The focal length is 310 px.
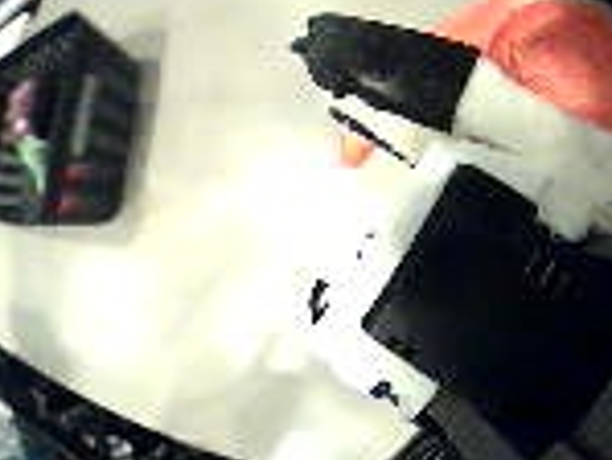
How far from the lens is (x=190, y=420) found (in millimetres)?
357

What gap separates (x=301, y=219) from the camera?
1.102 ft

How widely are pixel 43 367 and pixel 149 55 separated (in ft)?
2.009

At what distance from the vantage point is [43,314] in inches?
17.59

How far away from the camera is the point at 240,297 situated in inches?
13.72

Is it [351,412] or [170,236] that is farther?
[170,236]

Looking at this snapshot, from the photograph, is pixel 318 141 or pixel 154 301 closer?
pixel 318 141

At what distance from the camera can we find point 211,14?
1.266 ft

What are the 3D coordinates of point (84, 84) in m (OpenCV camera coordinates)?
(-0.269, -0.179, 0.299)

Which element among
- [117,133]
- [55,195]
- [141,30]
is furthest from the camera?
[141,30]

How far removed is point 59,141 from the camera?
0.912 ft

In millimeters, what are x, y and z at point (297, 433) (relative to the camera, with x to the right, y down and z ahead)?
(-7, 238, 321)

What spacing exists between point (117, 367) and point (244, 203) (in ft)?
1.060

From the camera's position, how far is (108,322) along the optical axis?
1.313 ft

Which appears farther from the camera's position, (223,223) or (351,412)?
(223,223)

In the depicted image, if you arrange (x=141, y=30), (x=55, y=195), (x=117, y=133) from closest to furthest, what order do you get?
(x=55, y=195)
(x=117, y=133)
(x=141, y=30)

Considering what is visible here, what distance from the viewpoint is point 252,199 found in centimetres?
35.2

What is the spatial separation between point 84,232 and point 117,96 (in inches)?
8.70

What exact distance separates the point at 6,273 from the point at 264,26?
72.0cm

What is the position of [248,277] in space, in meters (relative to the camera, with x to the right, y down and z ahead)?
(-0.066, 0.054, 0.348)

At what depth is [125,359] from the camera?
389 mm

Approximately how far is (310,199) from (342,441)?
278mm

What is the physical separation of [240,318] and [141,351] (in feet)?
0.562
